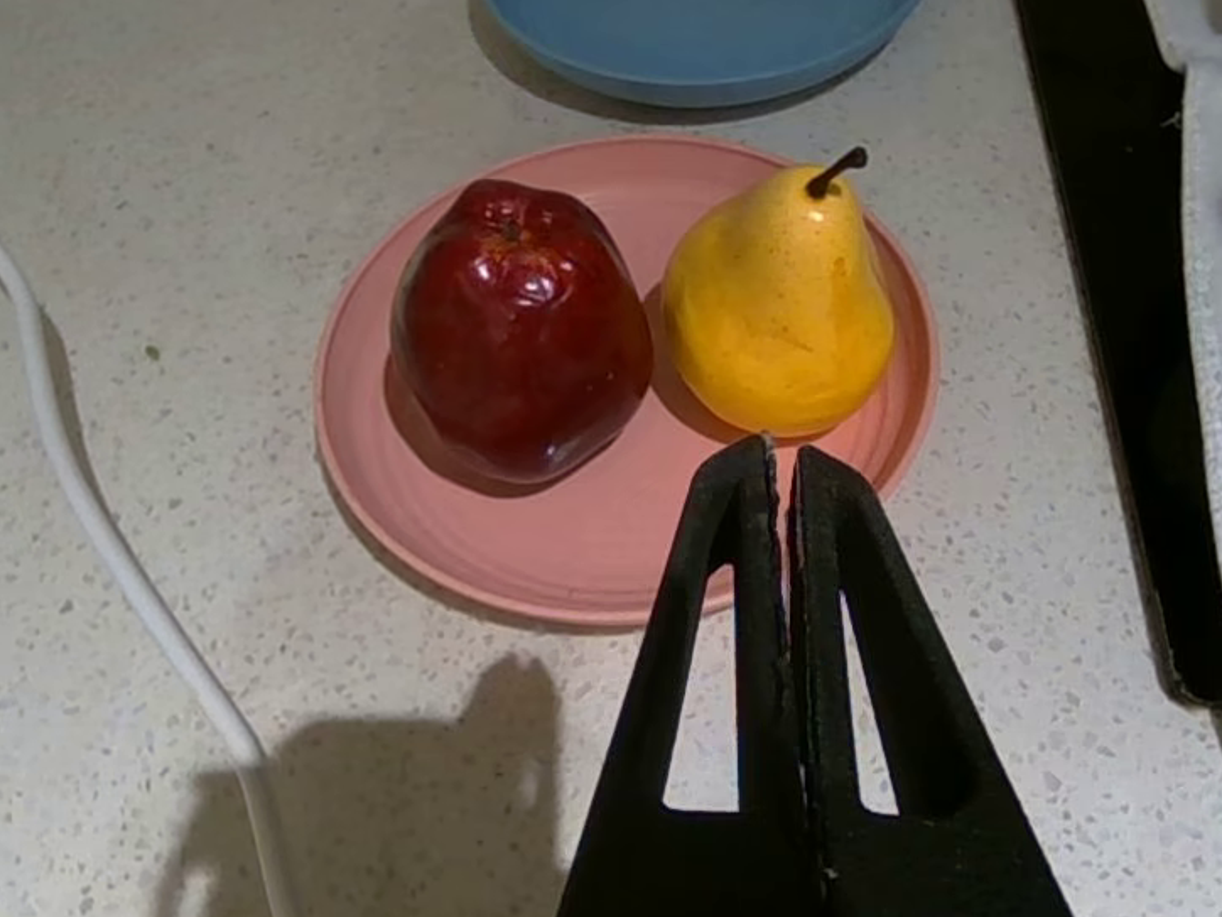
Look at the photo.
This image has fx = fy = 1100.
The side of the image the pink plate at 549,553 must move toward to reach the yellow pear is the right.
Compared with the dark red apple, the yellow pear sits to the right in the photo.
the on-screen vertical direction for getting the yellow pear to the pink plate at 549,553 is down
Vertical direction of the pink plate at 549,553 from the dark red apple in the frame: down
